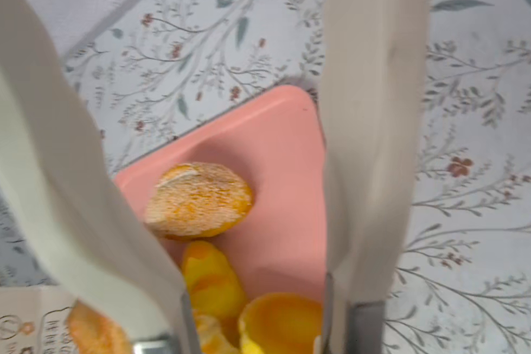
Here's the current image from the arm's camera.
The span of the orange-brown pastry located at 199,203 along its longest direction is 9.2 cm.
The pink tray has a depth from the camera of 32.9 cm.
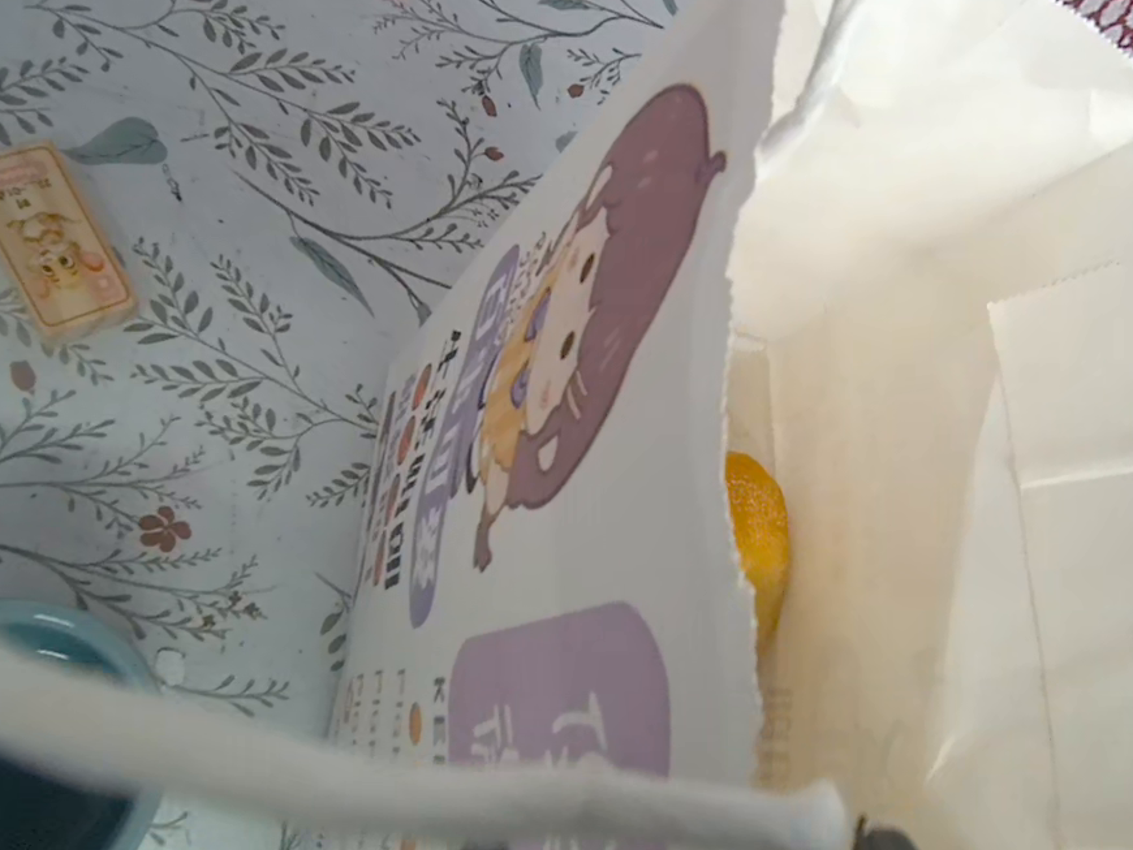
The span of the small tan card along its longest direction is 6.2 cm.
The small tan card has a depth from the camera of 28.9 cm.
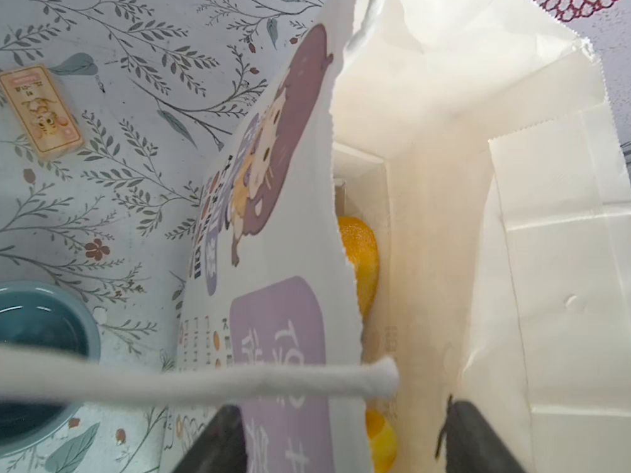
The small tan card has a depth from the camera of 29.0 cm.
